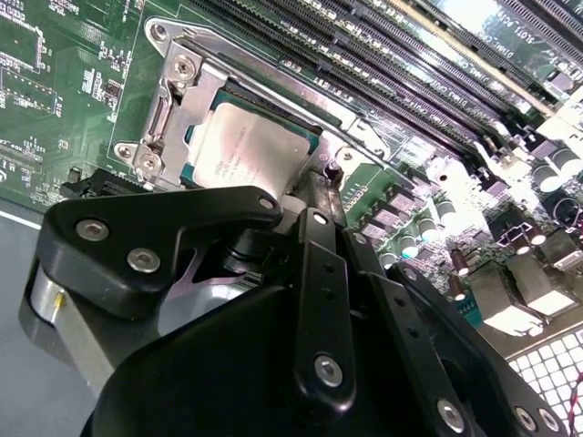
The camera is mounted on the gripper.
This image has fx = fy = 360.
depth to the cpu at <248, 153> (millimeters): 149
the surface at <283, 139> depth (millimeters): 144
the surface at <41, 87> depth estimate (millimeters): 144
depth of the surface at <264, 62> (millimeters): 130
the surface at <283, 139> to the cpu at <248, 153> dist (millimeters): 16
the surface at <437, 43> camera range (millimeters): 122
